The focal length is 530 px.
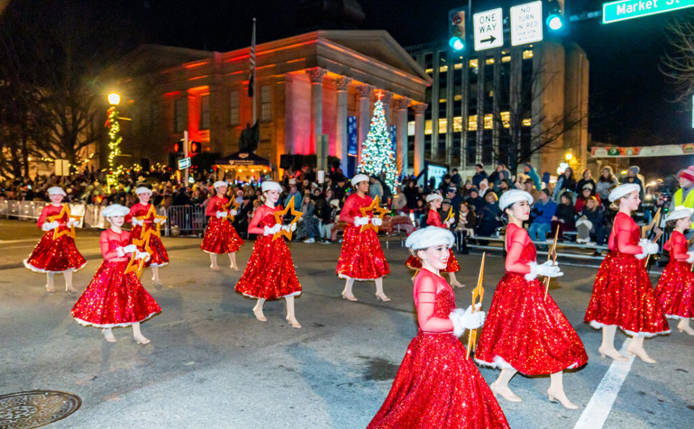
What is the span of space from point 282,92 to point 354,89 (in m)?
9.17

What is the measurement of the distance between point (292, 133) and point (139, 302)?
34.6 m

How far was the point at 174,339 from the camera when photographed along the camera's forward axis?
643 cm

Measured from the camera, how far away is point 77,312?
603 cm

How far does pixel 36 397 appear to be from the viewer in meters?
4.61

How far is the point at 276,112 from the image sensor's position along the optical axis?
4075cm

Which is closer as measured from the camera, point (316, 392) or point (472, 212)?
point (316, 392)

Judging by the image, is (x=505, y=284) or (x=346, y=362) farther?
(x=346, y=362)

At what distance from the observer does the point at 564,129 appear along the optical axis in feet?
103

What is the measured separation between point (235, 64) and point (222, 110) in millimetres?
3858

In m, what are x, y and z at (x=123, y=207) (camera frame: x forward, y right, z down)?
(6.34, -2.66, -0.08)

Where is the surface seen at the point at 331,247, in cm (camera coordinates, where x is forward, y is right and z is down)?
(1662, -50, 104)

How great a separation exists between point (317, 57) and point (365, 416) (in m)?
36.7

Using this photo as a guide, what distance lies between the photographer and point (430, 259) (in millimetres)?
3342

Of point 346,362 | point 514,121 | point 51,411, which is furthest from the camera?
point 514,121

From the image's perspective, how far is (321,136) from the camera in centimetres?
3544

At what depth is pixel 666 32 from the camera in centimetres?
1677

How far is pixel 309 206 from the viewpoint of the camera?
18.2 metres

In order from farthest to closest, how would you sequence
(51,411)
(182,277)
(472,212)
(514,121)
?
(514,121), (472,212), (182,277), (51,411)

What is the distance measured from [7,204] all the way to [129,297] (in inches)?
1101

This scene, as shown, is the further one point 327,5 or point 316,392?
point 327,5

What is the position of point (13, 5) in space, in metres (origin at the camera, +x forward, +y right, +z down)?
(30.95, -19.34, -12.16)

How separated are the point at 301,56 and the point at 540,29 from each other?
28.9 m
